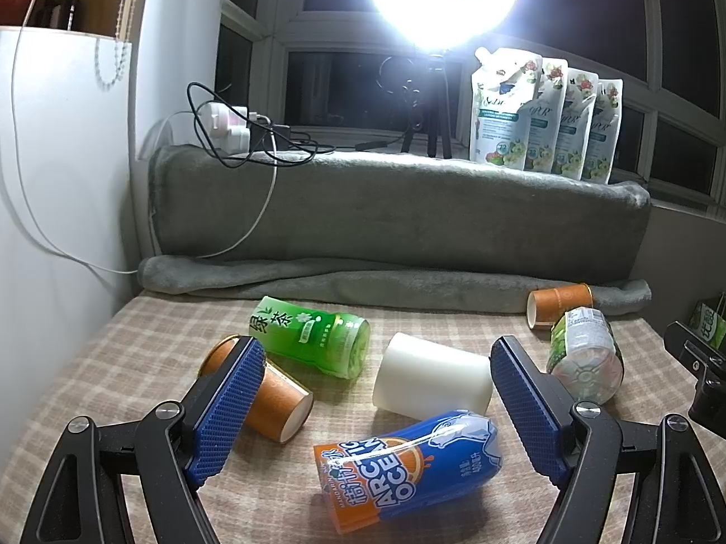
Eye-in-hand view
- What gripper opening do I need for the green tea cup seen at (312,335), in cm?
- 5.5cm
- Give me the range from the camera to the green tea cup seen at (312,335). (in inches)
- 12.4in
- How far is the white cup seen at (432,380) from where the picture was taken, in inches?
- 10.1in
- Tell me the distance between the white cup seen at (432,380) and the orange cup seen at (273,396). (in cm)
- 12.5cm
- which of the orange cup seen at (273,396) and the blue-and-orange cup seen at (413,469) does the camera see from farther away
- the orange cup
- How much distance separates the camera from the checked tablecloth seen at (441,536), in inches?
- 6.8in
